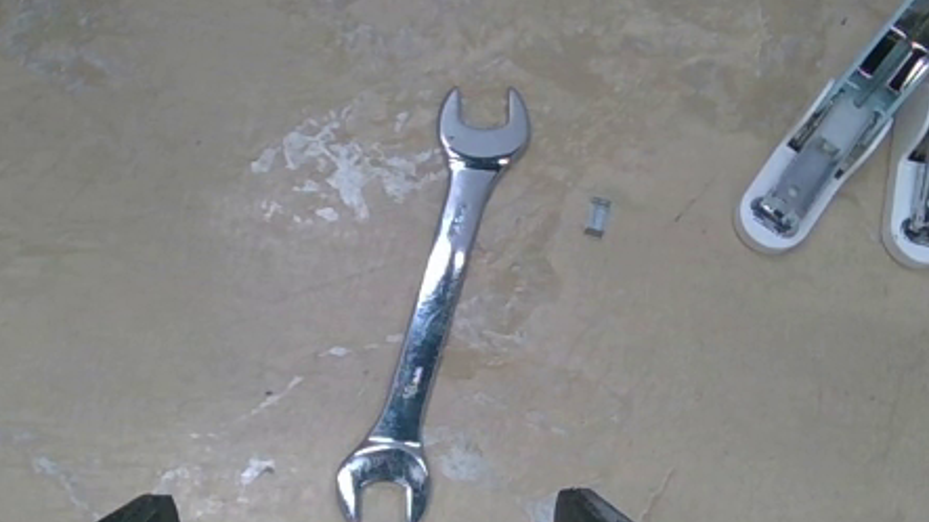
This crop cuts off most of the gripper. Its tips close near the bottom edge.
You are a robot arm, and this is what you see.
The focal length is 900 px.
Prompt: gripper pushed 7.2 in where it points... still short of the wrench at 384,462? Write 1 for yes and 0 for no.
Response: 0

